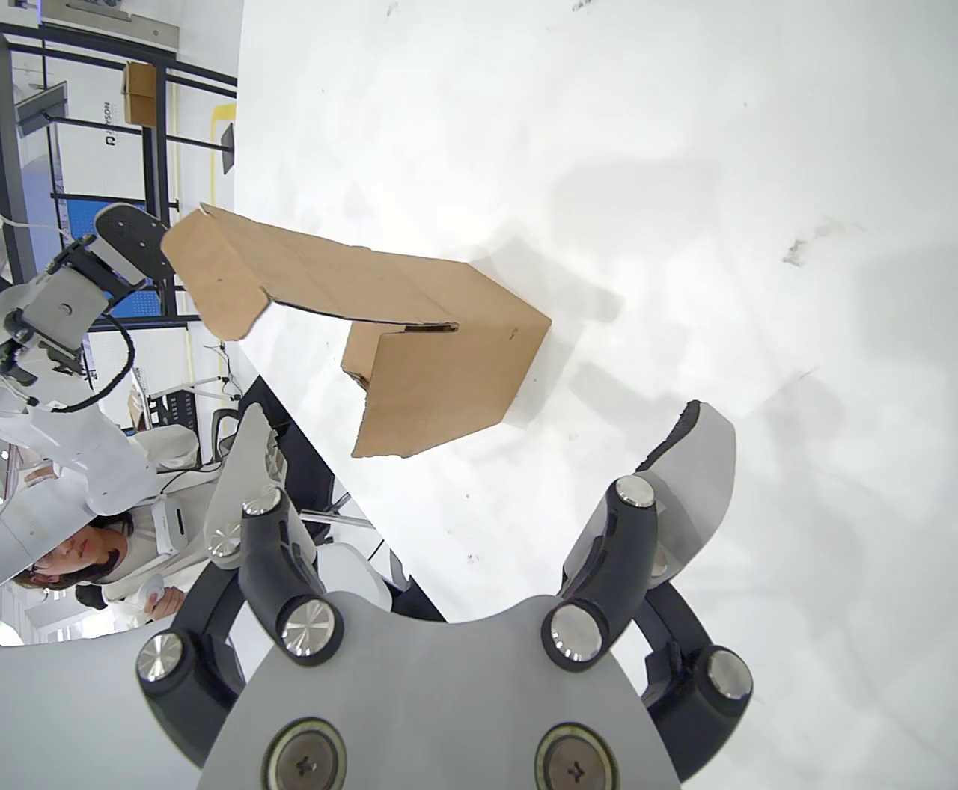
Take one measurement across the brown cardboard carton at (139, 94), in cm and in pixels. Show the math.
Actual span: about 17.5 cm
Edge pixels: (139, 62), (139, 125)
Span in the image = 125 - 62 = 63 px
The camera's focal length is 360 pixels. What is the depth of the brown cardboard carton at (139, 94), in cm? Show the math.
Distance = focal length * actual span / span in the image = 360 * 17.5 / 63 = 100.0 cm
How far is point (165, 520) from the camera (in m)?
0.862
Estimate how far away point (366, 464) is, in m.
0.408
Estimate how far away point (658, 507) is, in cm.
7.6
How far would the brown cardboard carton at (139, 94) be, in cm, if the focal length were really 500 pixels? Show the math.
Distance = focal length * actual span / span in the image = 500 * 17.5 / 63 = 138.9 cm
